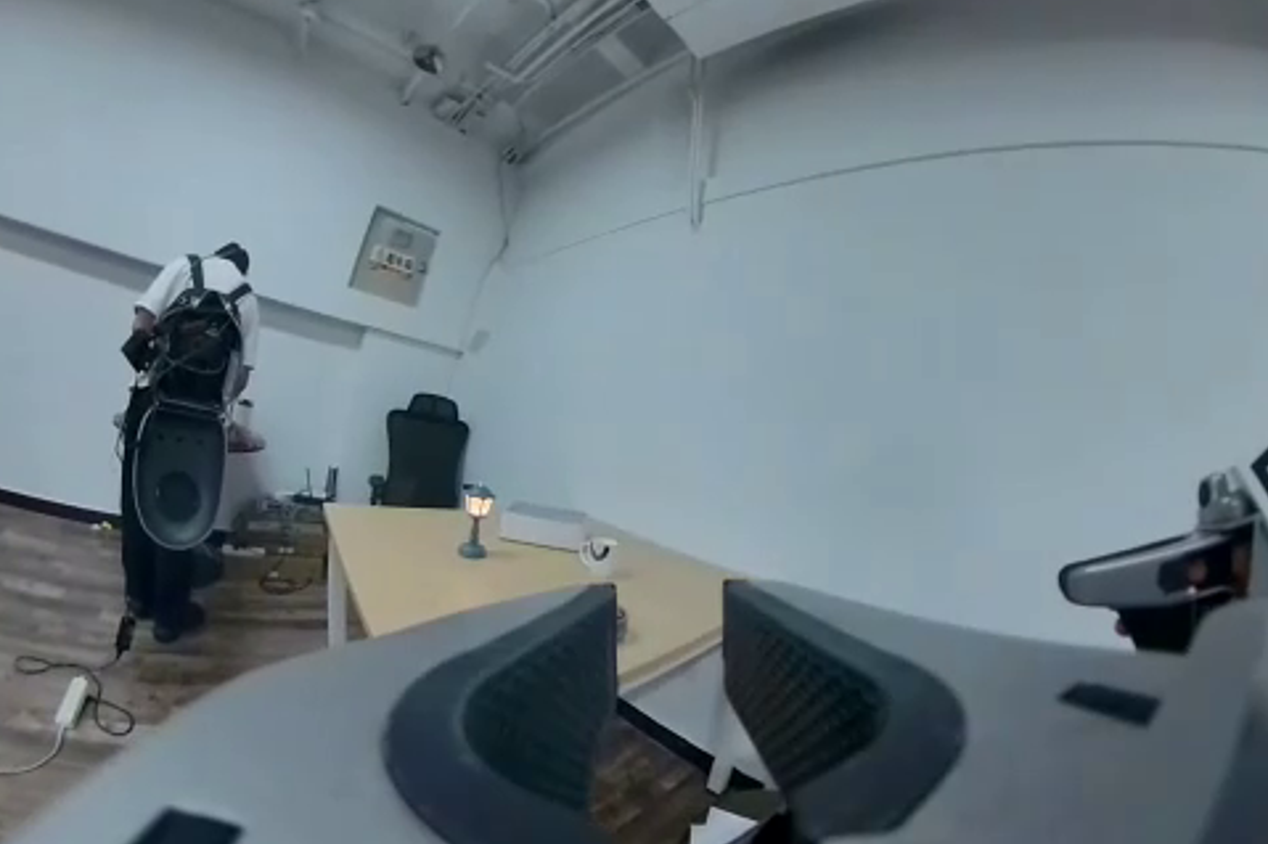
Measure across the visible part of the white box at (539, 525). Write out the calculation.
True size ≈ 25.9 cm
Opposite edges: (502, 519), (586, 533)
Size in the image = √((586 − 502)² + (533 − 519)²) = 85 px
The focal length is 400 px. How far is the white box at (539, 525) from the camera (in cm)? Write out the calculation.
Depth = focal length × true size / size in the image = 400 × 25.9 / 85 = 121.9 cm
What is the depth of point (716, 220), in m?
1.565
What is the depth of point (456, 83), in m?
2.050
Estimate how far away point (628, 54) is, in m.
1.907
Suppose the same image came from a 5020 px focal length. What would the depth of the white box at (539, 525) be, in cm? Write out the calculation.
Depth = focal length × true size / size in the image = 5020 × 25.9 / 85 = 1529.6 cm
